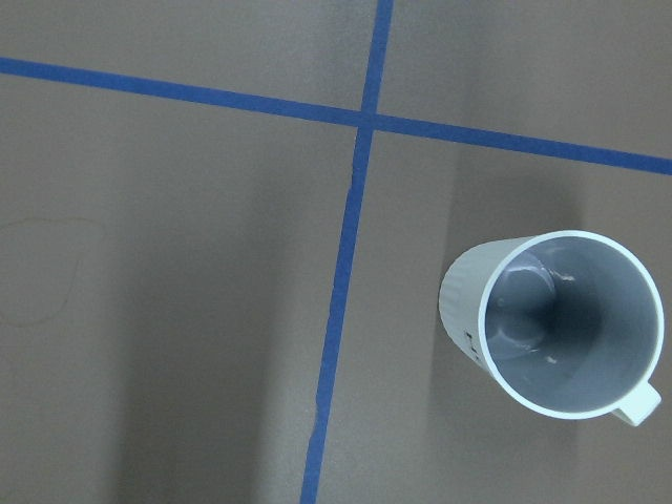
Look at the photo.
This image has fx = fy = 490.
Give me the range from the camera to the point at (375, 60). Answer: 309 mm.
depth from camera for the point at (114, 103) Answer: 306 mm.
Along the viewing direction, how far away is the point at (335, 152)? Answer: 308 mm.
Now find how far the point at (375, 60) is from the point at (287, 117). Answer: 67 mm.
